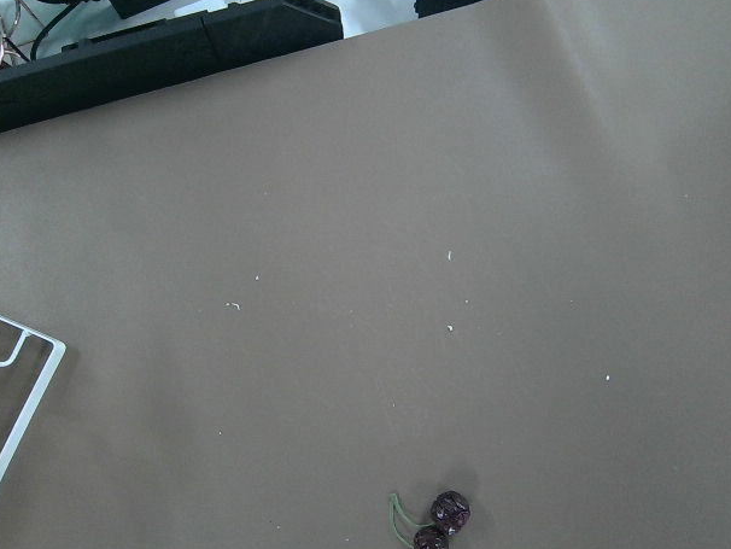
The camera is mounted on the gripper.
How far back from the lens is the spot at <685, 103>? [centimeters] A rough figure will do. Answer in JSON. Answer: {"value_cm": 45}
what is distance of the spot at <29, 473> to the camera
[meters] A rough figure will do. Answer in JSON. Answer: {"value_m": 0.39}
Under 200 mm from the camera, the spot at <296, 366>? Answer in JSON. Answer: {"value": false}
